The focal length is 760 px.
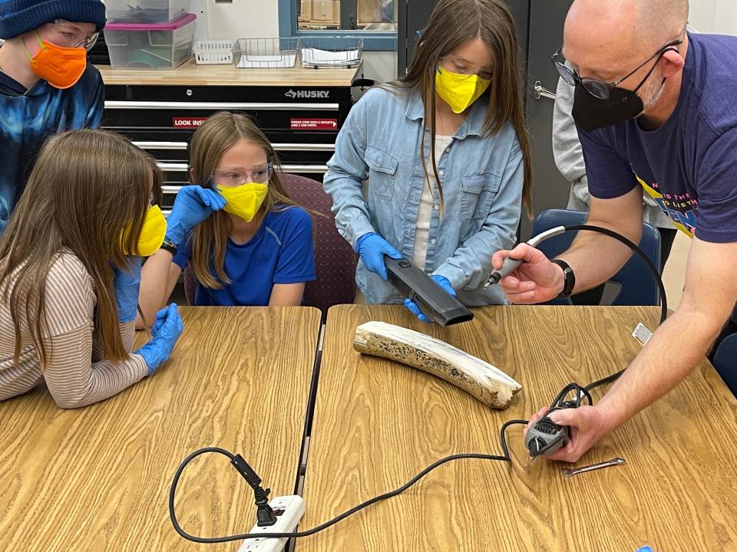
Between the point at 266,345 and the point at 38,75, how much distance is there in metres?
0.90

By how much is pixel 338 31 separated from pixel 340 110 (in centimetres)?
83

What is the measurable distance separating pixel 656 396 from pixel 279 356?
2.40ft

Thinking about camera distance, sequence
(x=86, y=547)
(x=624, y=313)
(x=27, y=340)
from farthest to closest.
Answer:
(x=624, y=313) → (x=27, y=340) → (x=86, y=547)

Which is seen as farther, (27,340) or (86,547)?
(27,340)

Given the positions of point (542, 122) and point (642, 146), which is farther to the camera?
point (542, 122)

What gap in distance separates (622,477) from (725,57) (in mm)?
730

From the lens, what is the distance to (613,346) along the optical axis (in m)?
1.60

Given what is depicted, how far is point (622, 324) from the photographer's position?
5.56 feet

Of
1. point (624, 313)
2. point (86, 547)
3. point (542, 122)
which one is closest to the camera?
point (86, 547)

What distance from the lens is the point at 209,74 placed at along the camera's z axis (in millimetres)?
3402

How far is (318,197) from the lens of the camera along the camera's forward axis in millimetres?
2223

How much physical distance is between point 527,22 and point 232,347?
236 cm

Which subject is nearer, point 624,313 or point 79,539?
point 79,539

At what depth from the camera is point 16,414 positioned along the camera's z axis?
1360mm

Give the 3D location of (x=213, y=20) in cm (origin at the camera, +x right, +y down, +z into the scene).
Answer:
(-80, -132, 389)

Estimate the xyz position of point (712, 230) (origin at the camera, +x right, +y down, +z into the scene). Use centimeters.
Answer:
(56, -7, 123)

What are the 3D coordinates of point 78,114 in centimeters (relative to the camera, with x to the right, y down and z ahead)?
(-75, -42, 195)

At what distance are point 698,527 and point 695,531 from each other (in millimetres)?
12

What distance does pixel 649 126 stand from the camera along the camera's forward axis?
1380mm

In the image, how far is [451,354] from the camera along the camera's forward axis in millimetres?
1438

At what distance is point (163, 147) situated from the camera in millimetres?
3396

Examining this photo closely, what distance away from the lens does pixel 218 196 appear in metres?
1.82
